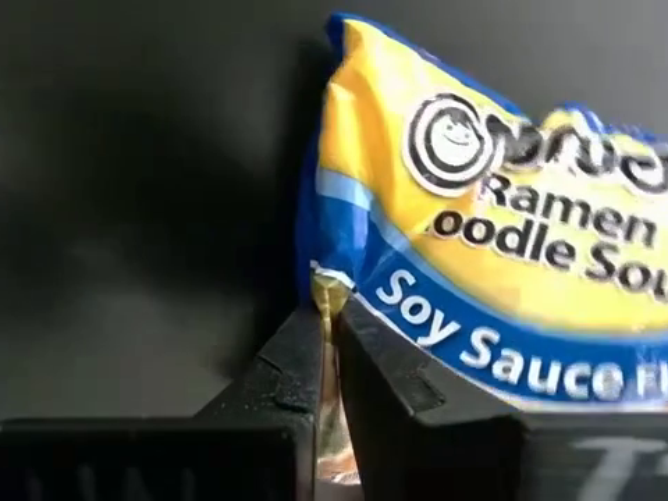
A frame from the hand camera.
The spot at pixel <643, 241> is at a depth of 12 cm.
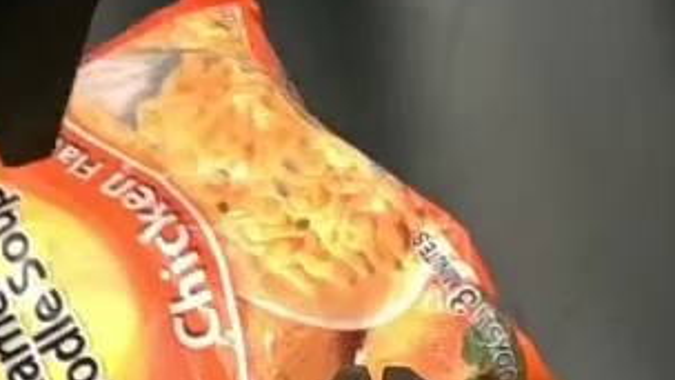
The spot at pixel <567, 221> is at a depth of 16 cm.
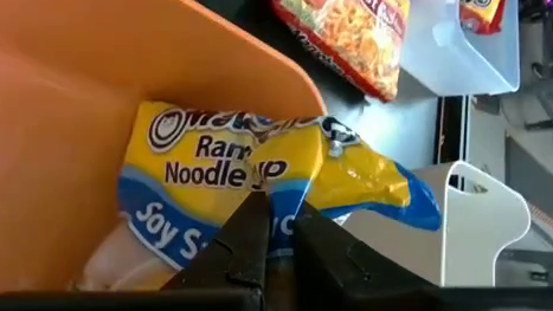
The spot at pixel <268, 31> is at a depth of 25 cm.
